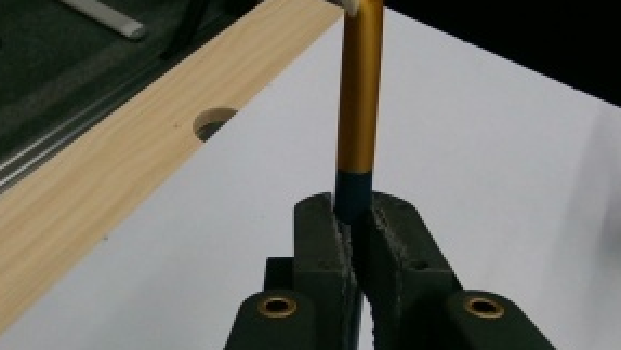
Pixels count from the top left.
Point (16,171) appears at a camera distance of 44.6 in.
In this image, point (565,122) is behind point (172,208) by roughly 4.7 in.
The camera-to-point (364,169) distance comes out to 3.7 in.
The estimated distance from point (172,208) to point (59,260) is 3.3 in.
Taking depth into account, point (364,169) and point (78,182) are 12.8 in apart.
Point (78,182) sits 14.2 in from the camera.
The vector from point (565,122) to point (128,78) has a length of 49.1 in.
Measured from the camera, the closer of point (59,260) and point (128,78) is point (59,260).
